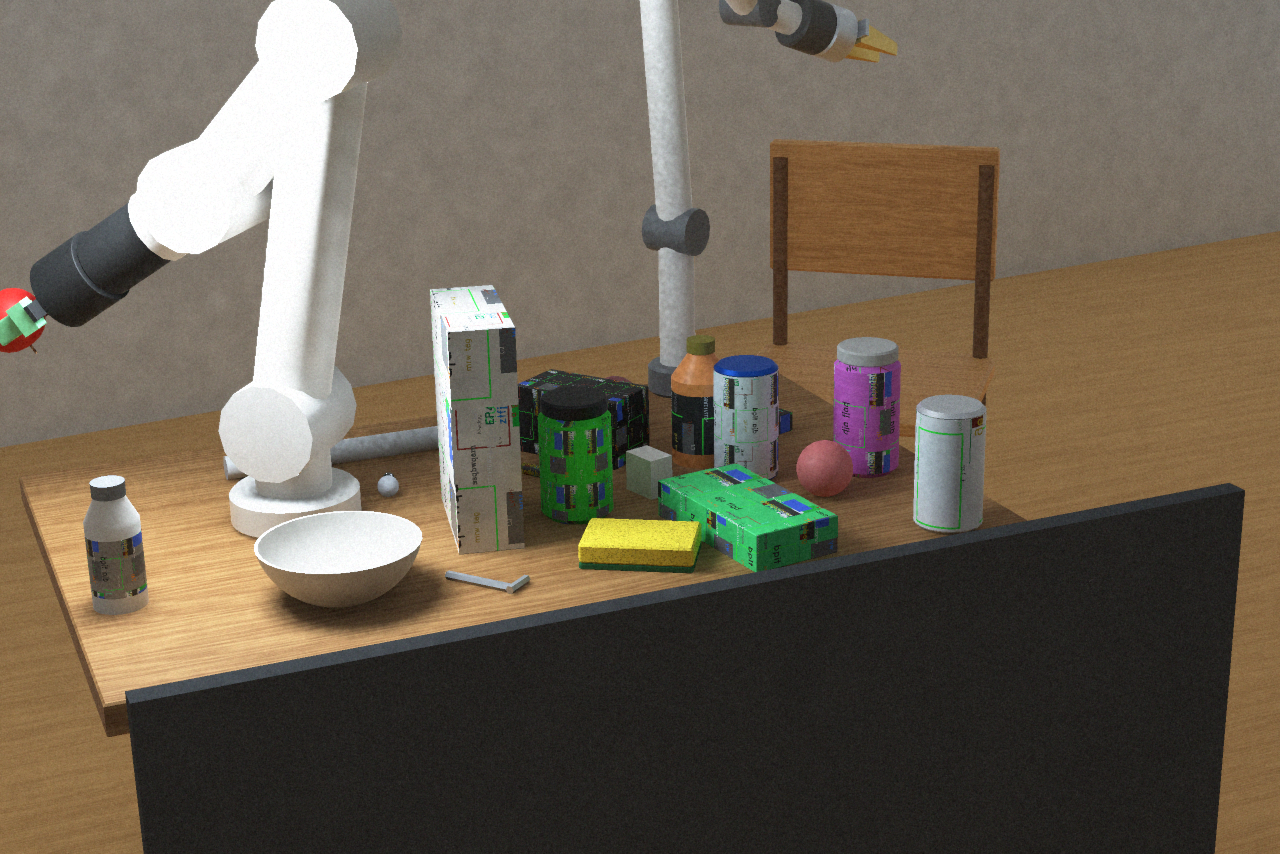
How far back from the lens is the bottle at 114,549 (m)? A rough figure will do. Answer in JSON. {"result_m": 1.7}
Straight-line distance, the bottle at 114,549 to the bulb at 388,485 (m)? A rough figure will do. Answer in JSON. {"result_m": 0.3}
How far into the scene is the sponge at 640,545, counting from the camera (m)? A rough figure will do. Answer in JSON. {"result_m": 1.8}
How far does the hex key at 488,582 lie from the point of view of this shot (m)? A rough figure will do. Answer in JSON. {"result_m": 1.8}
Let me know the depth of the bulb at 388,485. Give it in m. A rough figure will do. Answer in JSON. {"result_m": 2.0}
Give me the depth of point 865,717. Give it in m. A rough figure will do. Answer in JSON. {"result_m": 1.5}
